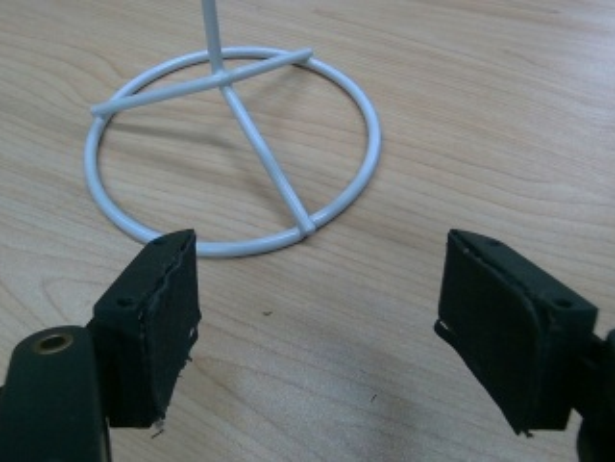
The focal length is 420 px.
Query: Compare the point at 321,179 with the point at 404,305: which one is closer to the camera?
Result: point at 404,305
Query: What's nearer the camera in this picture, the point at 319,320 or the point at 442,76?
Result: point at 319,320
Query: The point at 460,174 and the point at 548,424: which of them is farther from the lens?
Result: point at 460,174
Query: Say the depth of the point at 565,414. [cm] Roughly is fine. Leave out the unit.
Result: 7
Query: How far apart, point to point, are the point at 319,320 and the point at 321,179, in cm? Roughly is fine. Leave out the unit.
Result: 6
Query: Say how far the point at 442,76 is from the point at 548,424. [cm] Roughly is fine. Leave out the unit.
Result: 19
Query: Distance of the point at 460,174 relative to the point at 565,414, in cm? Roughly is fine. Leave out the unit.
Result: 13
